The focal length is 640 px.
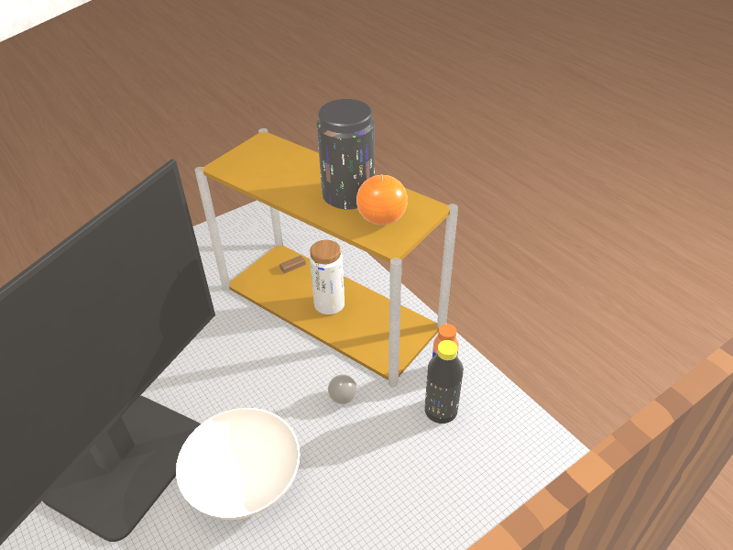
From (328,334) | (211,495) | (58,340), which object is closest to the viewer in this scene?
(58,340)

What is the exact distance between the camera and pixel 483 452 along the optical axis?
1.024m

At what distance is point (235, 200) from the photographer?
8.673 feet

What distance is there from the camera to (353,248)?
4.585 ft

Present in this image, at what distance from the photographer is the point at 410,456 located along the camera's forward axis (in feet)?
3.345

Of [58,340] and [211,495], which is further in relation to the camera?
[211,495]

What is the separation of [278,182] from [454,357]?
0.416 metres

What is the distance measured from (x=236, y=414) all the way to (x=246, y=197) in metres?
1.738

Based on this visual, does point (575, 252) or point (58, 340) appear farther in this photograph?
point (575, 252)

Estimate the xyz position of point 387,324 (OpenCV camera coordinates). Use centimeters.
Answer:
(3.9, 9.6, 121.8)

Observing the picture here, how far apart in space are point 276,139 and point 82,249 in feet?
1.599

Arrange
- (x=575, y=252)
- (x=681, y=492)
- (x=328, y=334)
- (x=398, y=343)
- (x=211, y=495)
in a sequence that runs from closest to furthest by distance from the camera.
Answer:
(x=681, y=492) → (x=211, y=495) → (x=398, y=343) → (x=328, y=334) → (x=575, y=252)

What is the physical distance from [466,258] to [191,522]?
1605mm

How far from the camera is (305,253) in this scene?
4.556 feet

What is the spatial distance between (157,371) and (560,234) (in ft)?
5.993

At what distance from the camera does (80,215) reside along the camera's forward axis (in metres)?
2.582

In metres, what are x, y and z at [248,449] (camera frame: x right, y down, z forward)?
(-0.190, 0.282, 1.028)

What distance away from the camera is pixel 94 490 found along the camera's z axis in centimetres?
97.4

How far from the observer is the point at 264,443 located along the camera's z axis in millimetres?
1031

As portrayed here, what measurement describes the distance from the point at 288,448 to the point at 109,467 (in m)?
0.277

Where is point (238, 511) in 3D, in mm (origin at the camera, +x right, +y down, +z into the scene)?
(-189, 350, 942)

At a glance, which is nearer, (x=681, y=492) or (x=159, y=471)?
(x=681, y=492)

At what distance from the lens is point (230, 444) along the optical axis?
1031 millimetres
